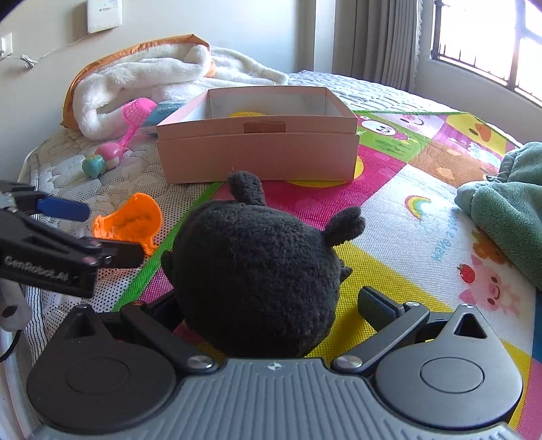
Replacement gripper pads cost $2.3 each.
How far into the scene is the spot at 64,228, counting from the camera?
0.199 m
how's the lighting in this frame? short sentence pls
The scene is brightly lit, with daylight coming in from a window at the upper right.
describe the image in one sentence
A dark, rounded object sits just ahead of black gripper parts on a colorful patterned cloth, with a pinkish open box, an orange item and some folded fabrics behind it.
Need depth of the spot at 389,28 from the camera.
1.316 m
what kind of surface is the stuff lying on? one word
Cloth
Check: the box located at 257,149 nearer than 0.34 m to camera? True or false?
true
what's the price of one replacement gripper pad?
One replacement gripper pad costs $2.3.
